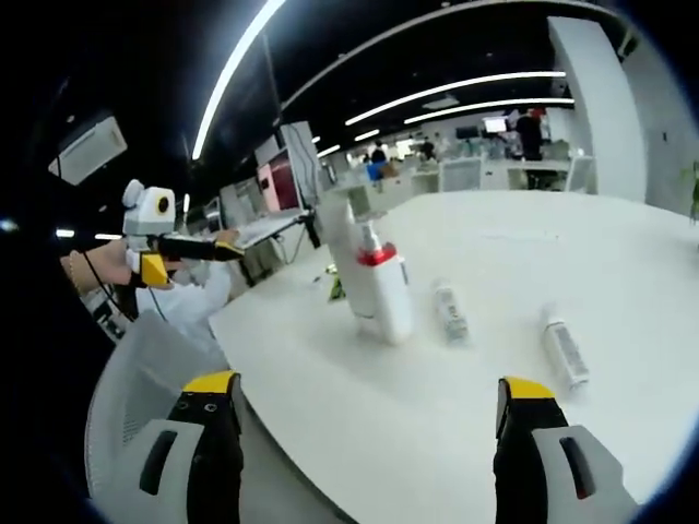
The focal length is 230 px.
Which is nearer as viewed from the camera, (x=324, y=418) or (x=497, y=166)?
(x=324, y=418)

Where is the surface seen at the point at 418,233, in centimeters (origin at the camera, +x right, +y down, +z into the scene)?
(16.2, -11.2, 64.8)

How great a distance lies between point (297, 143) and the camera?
13.790 feet

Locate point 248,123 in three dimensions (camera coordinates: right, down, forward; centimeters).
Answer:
(-41.0, -53.1, 62.8)

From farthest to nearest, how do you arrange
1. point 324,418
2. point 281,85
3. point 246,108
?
point 281,85 → point 246,108 → point 324,418

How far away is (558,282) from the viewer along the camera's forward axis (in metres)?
0.273

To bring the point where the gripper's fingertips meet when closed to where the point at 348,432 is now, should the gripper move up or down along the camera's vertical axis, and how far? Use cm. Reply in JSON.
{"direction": "down", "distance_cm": 10.5}

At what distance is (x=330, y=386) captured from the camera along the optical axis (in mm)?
251

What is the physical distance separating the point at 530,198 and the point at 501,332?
756mm

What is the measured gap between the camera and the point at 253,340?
1.271 feet

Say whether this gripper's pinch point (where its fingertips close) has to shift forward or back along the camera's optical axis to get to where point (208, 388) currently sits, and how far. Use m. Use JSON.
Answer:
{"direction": "back", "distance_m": 0.054}

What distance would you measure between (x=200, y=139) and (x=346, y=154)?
3.437m

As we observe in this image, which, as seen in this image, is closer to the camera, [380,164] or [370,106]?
[380,164]

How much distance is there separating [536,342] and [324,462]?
0.263m

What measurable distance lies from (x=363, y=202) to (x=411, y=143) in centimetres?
260.2

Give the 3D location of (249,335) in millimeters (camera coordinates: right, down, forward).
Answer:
(-222, 125, 403)

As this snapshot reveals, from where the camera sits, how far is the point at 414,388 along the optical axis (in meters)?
0.219

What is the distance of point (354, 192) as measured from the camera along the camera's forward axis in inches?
141.66

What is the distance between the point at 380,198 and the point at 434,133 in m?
3.209

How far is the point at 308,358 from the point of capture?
0.308 metres

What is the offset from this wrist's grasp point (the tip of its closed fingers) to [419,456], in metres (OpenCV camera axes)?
(0.038, 0.104, 0.019)

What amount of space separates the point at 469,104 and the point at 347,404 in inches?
237.10

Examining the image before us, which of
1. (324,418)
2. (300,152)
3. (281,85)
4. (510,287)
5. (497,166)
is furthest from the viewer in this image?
(300,152)

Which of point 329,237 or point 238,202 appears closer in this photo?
point 329,237

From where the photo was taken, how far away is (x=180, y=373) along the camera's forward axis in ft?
0.744

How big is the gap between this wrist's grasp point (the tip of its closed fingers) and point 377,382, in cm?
13.3

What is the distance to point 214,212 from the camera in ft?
4.234
